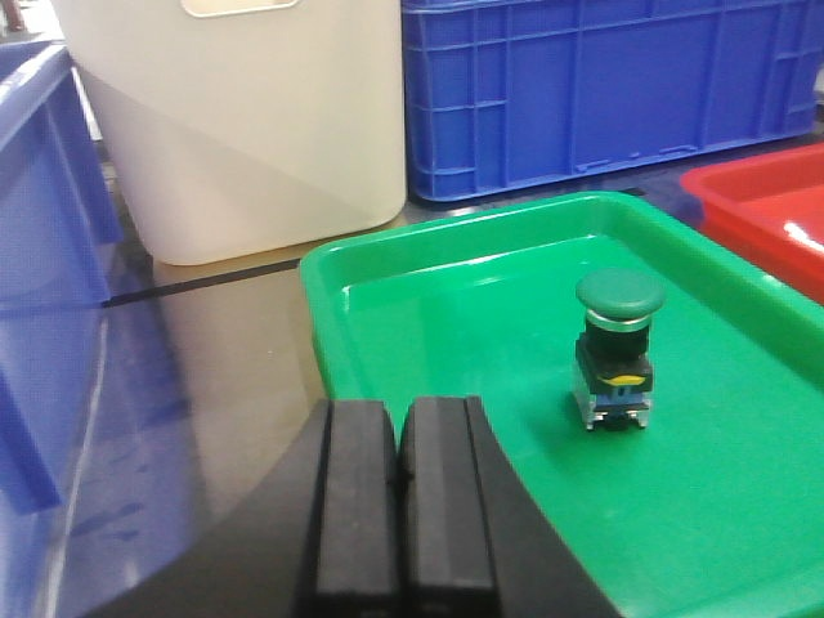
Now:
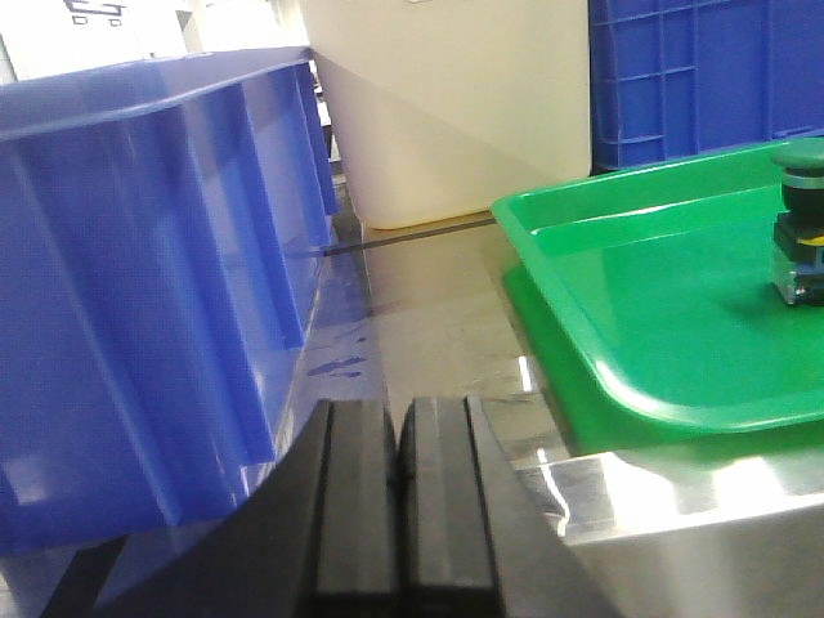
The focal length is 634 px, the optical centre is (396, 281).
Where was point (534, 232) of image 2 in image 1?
[345, 290]
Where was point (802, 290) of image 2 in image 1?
[600, 417]
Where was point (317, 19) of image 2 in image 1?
[75, 27]
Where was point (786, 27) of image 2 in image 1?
[592, 65]
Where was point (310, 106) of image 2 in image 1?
[74, 127]
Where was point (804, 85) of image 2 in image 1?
[604, 121]
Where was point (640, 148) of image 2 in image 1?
[453, 179]
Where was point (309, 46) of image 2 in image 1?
[67, 51]
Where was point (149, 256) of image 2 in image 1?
out of view
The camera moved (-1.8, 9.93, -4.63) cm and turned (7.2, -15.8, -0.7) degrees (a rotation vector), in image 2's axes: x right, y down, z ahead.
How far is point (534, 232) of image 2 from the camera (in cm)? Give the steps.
Match in image 1: (345, 290)
Lens distortion: small
With the camera's turn undone = (345, 290) rotated by (-7.2, 15.8, 0.7) degrees = (522, 372)
Disparity in y = 372 - 232 = 140 px
Pixels from centre = 372 - 281 = 91 px
Depth = (focal length × move down - pixels from centre × move ahead) / disparity = (634 × 9.93 - 91 × (-4.63)) / 140 = (6295.62 - (-421.33)) / 140 = 6716.95 / 140 = 48.0 cm
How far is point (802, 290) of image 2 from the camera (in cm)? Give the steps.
Match in image 1: (600, 417)
Lens distortion: small
With the camera's turn undone = (600, 417) rotated by (-7.2, 15.8, 0.7) degrees = (829, 535)
Disparity in y = 535 - 290 = 245 px
Pixels from centre = 535 - 281 = 254 px
Depth = (focal length × move down - pixels from centre × move ahead) / disparity = (634 × 9.93 - 254 × (-4.63)) / 245 = (6295.62 - (-1176.02)) / 245 = 7471.64 / 245 = 30.5 cm
